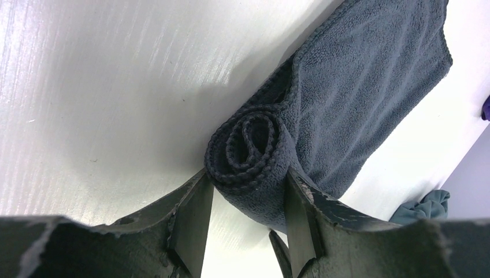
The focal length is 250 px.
end effector tip to the tight spiral roll at (251, 145) distance: 1.0 in.
